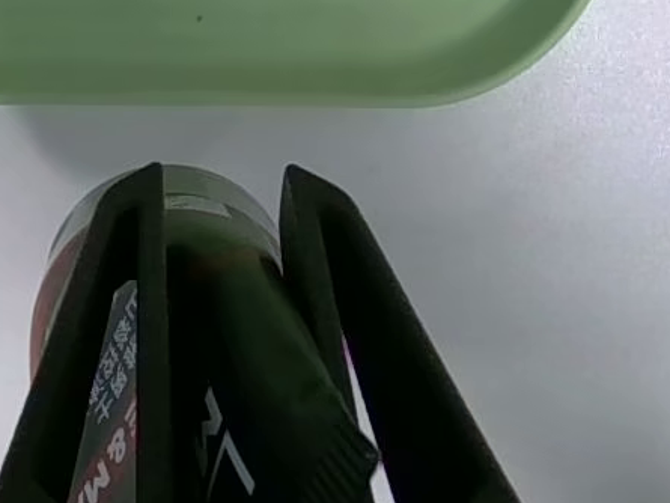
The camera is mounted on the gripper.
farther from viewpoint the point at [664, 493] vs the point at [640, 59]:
The point at [664, 493].
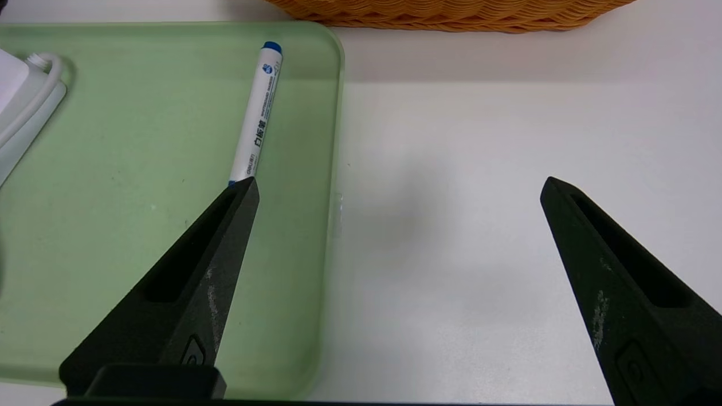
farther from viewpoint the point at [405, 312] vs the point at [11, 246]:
The point at [11, 246].
